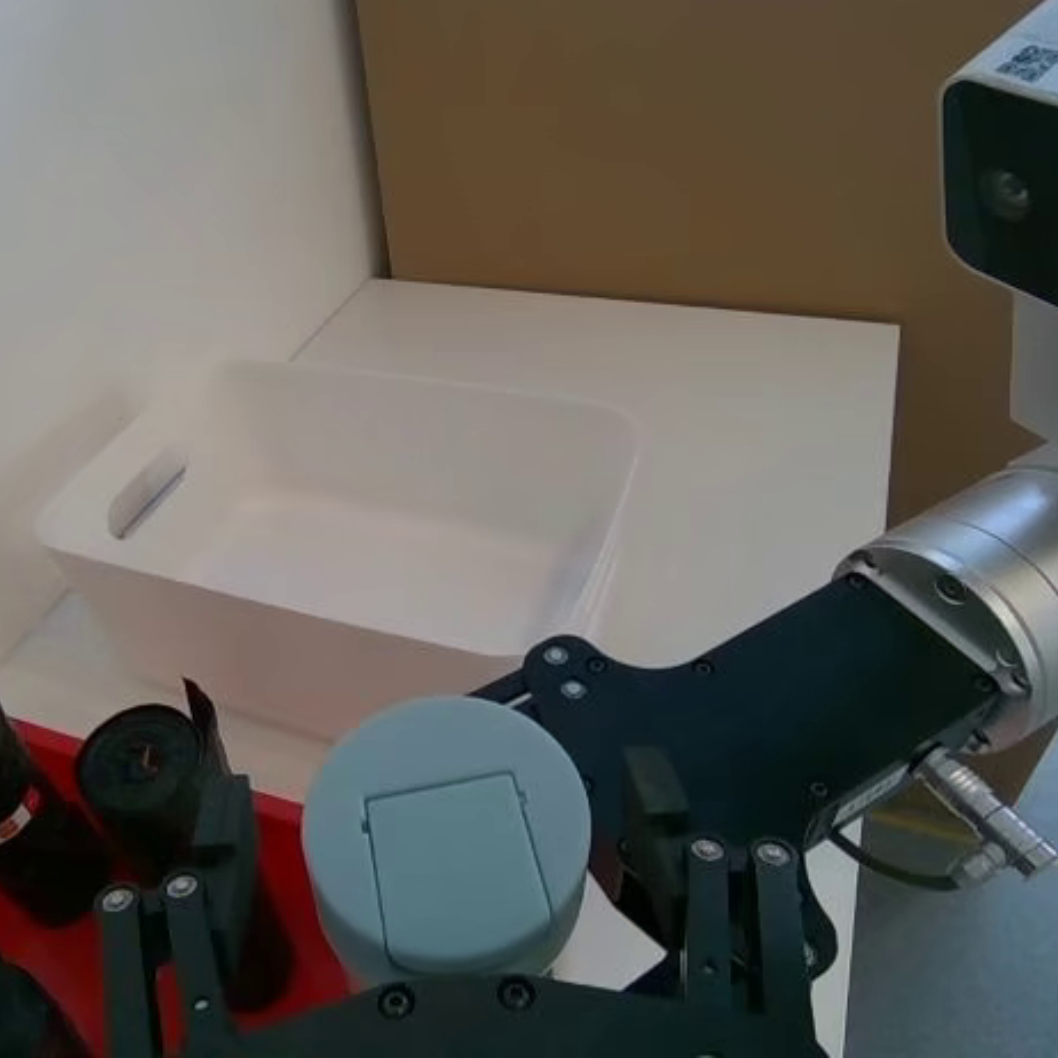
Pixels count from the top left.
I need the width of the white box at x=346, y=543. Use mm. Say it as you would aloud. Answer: Two hundred twenty-two millimetres
